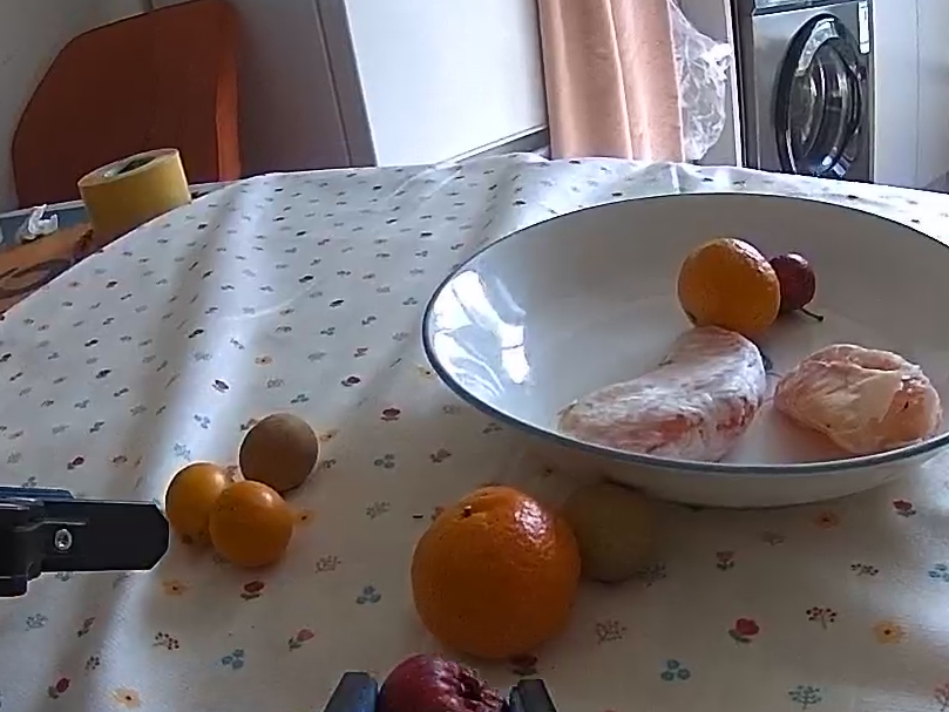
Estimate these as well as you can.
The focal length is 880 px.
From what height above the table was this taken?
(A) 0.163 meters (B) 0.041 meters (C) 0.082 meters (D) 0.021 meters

(A)

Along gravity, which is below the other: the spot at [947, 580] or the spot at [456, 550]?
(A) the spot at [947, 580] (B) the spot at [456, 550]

(A)

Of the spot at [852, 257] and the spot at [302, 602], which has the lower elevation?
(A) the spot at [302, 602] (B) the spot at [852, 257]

(A)

